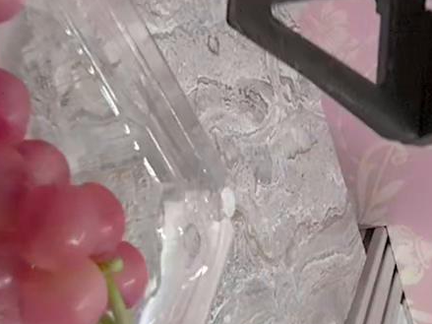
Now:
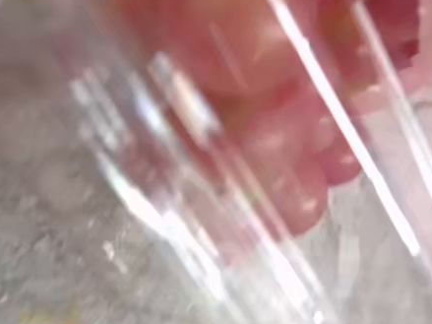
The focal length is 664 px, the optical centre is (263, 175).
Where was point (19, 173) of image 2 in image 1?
out of view
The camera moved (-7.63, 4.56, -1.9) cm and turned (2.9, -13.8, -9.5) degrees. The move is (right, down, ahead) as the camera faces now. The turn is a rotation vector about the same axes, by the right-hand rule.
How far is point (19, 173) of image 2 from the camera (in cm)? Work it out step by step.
Match in image 1: out of view, so can't triangulate
Depth by eye ≈ 12.7 cm
